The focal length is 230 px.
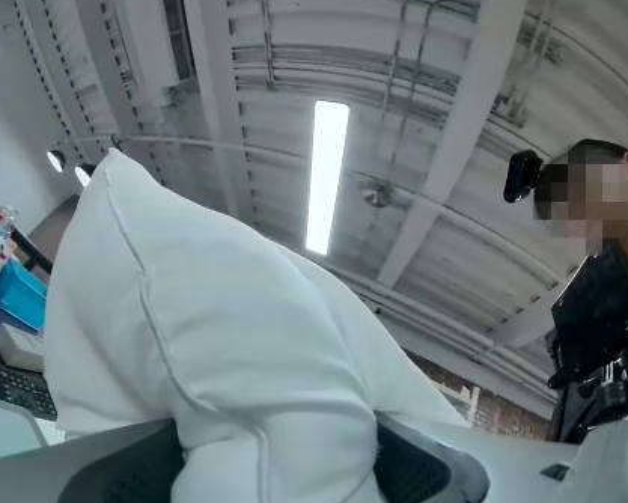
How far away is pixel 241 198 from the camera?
104.83 inches

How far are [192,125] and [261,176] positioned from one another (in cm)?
104.1

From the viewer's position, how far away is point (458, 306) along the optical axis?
8.023 ft

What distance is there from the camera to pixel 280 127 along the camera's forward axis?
6.768 ft

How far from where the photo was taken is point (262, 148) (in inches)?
90.52

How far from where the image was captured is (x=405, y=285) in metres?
2.66

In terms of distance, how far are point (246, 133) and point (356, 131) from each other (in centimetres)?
113.4

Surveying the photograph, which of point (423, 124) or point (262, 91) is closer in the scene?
point (423, 124)

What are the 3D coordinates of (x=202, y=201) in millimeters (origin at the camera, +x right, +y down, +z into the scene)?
(-1599, -788, 3138)

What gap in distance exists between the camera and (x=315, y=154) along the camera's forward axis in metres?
1.43

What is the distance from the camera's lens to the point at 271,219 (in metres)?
2.97

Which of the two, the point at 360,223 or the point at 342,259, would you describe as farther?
the point at 342,259

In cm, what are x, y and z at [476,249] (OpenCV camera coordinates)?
(150.7, -7.5, 194.4)

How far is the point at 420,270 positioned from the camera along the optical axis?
2.43 metres

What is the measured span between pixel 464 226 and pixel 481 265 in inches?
18.26

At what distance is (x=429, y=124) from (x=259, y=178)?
5.877ft

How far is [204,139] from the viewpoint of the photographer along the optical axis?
96.83 inches

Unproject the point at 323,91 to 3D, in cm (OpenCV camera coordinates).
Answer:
(9.4, -127.1, 169.3)

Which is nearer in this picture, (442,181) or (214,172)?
(442,181)

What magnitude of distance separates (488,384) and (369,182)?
2.75 meters

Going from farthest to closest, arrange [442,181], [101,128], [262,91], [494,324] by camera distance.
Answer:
[101,128] → [494,324] → [262,91] → [442,181]

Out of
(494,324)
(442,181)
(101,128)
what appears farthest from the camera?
(101,128)

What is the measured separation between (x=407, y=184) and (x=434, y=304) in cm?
155.5
